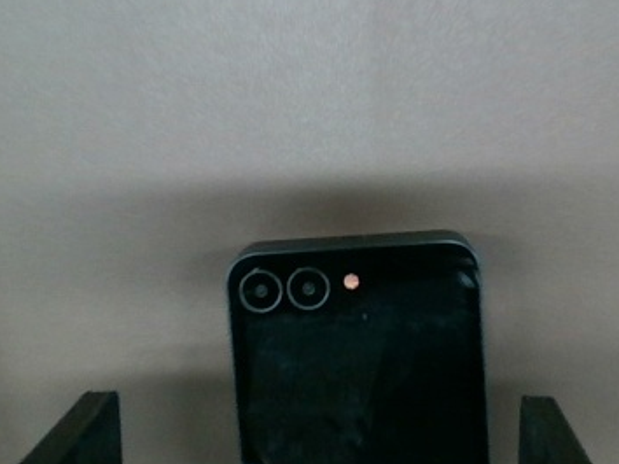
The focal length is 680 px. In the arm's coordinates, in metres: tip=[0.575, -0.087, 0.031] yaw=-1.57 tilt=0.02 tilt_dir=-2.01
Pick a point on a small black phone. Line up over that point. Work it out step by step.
Small black phone: pixel (355, 331)
Where the gripper would land: (324, 375)
Gap right in the picture ≈ 0.009 m
Gap up in the picture ≈ 0.012 m
Picture right, in the arm's axes = (cos(yaw), sin(yaw)) = (cos(-1.57), sin(-1.57)) = (0.001, -1.000)
Picture up, in the arm's axes = (-sin(yaw), cos(yaw)) = (1.000, 0.001)
Move = gap right · picture right + gap up · picture up = 0.009 · (0.001, -1.000) + 0.012 · (1.000, 0.001) = (0.012, -0.009) m
Target = tip + move = (0.575, -0.087) + (0.012, -0.009) = (0.587, -0.096) m
Distance to move = √(0.012² + (-0.009)²) = 0.015 m
Lined up before the move (within 0.02 m)? 0.015 < 0.02, so yes
